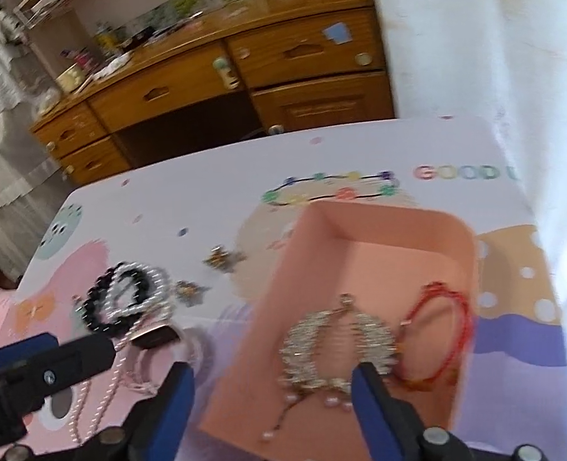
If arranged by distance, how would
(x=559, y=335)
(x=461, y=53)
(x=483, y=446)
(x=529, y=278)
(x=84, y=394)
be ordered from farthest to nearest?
1. (x=461, y=53)
2. (x=84, y=394)
3. (x=529, y=278)
4. (x=559, y=335)
5. (x=483, y=446)

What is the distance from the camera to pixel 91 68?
1164 millimetres

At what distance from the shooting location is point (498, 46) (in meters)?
0.21

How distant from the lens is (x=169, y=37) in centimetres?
87.5

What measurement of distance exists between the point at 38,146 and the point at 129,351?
50.06 inches

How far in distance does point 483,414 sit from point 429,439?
146mm

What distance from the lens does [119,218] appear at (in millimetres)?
421

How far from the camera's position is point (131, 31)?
118.5 cm

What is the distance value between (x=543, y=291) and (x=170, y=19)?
146.3cm

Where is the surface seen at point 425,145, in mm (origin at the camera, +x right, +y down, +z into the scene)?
(147, -93, 328)

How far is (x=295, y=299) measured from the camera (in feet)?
0.77

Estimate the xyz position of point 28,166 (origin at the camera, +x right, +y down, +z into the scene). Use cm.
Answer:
(-100.5, -29.9, 107.0)

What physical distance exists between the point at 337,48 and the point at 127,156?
0.76 meters

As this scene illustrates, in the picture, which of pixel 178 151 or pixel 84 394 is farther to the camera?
pixel 178 151

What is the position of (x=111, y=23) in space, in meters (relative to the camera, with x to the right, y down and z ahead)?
(-0.722, -0.936, 1.146)

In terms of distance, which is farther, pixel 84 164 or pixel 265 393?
pixel 84 164

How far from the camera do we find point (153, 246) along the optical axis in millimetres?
356

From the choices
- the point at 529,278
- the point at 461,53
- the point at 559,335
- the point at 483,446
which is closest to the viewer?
the point at 483,446

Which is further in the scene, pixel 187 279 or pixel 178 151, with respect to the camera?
pixel 178 151

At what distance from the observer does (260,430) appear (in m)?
0.19

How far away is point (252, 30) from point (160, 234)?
0.56m

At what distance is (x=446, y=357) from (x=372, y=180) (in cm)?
17.9

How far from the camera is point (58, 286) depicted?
0.38 m
